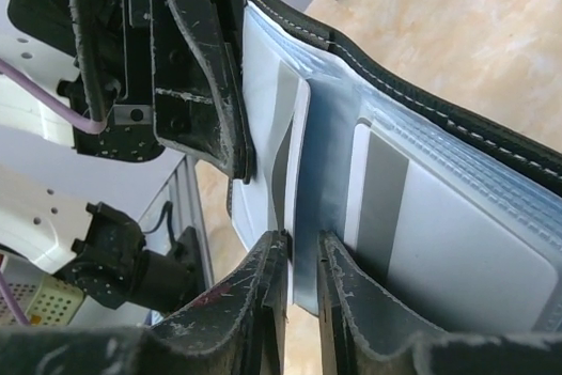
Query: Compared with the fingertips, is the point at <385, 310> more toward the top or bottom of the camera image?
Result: Bottom.
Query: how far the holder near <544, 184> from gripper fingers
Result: 7.5 cm.
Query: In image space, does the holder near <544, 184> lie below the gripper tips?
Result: No.
